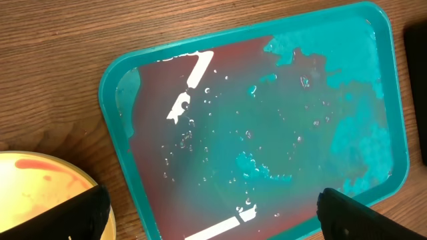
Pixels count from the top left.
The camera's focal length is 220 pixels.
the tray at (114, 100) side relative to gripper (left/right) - left
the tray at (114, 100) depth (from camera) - 24.1 centimetres
